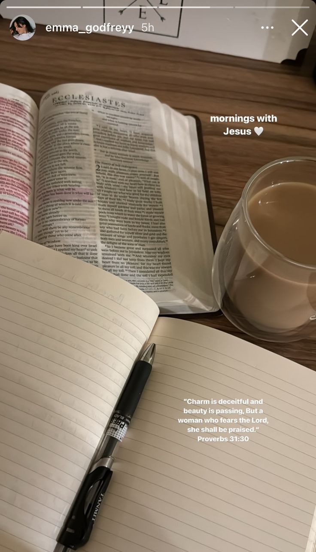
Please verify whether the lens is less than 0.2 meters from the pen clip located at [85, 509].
Nope.
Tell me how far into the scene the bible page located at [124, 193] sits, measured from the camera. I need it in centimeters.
Close to 50.9 centimeters.
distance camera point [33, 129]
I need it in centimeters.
Close to 52.8 centimeters.
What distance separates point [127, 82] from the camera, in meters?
It's about 0.580 meters away.
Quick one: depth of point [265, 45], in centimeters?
About 59.2 centimeters.
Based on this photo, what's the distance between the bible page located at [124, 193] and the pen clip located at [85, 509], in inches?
It's about 8.4 inches.
